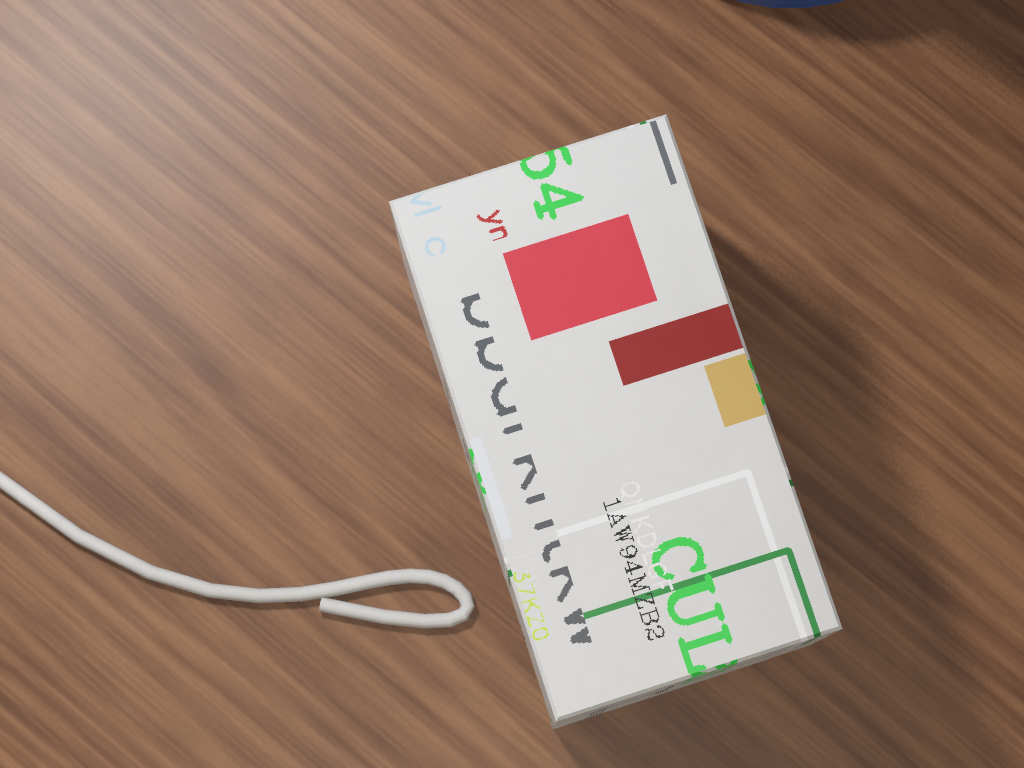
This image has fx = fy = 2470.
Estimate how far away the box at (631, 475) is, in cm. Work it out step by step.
True size ≈ 12.6 cm
Endpoints: (528, 158), (698, 681)
Size in pixels = √((698 − 528)² + (681 − 158)²) = 550 px
Depth = focal length × true size ÷ size in pixels = 2470 × 12.6 ÷ 550 = 56.6 cm
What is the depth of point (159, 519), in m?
0.637
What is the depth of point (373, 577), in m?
0.630
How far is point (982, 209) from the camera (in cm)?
64.8
